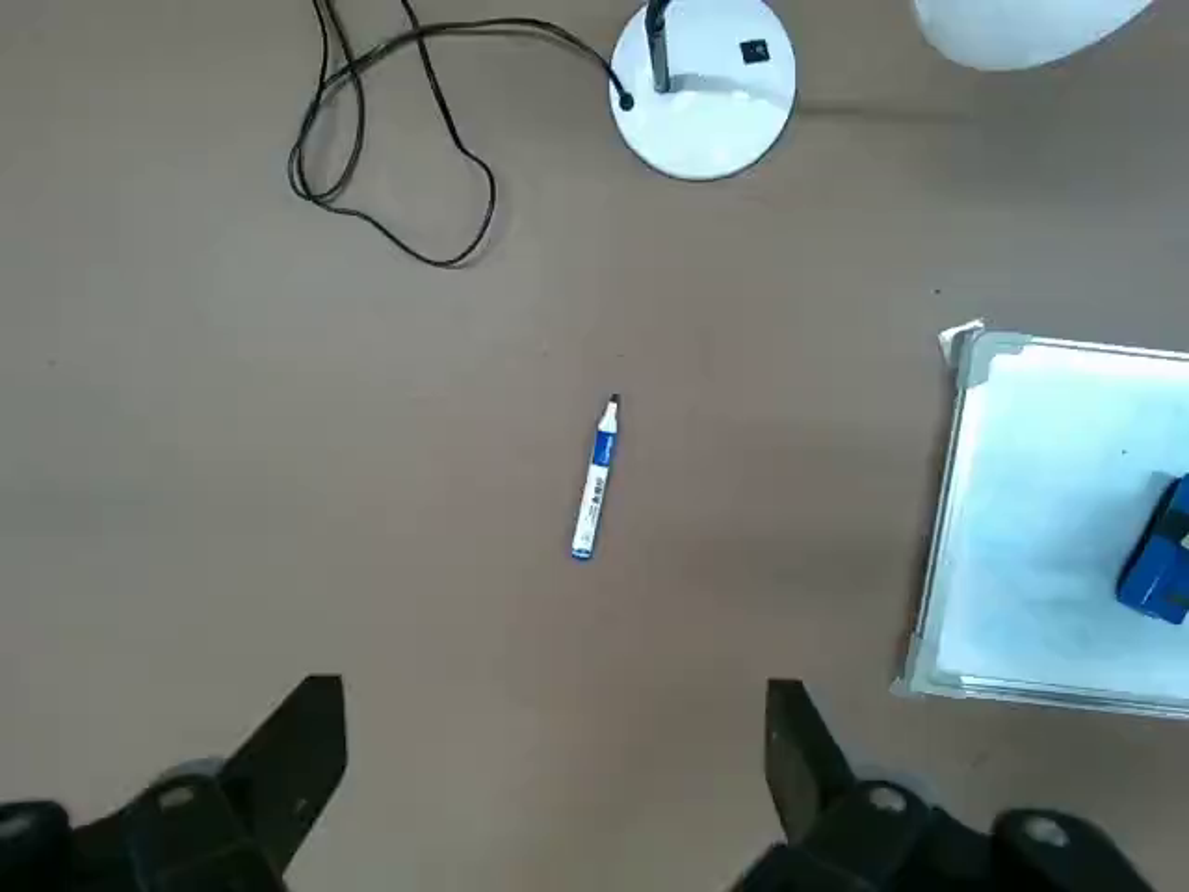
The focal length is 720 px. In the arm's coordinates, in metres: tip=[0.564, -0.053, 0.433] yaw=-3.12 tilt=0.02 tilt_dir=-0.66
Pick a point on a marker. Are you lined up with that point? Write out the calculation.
Marker: pixel (604, 435)
Spot straight below the gripper: (605, 460)
Offset right in the picture ≈ -0.001 m
Offset up in the picture ≈ 0.019 m
Picture right, in the arm's axes = (cos(yaw), sin(yaw)) = (cos(-3.12), sin(-3.12)) = (-1.000, -0.022)
Picture up, in the arm's axes = (-sin(yaw), cos(yaw)) = (0.022, -1.000)
Move = offset right × picture right + offset up × picture up = -0.001 × (-1.000, -0.022) + 0.019 × (0.022, -1.000) = (0.001, -0.019) m
Goal = tip + move = (0.564, -0.053) + (0.001, -0.019) = (0.565, -0.072) m
Length of the move = √(0.001² + (-0.019)²) = 0.019 m
Lined up (within 0.02 m)? 0.019 < 0.02, so yes
